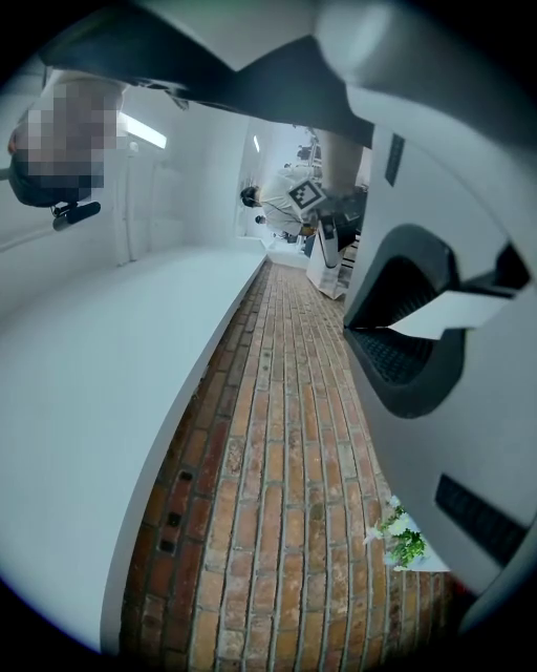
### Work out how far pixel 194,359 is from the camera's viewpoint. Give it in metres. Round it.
about 0.47 m

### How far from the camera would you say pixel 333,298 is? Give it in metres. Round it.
about 1.57 m

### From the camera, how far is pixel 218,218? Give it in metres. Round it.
about 2.49 m

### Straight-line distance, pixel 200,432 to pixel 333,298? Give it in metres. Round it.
about 1.61 m

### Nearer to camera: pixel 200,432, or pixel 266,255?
pixel 200,432

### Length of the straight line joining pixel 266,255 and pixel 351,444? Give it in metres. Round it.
about 2.94 m

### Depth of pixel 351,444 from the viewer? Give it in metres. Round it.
about 0.43 m

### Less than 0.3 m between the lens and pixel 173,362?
no

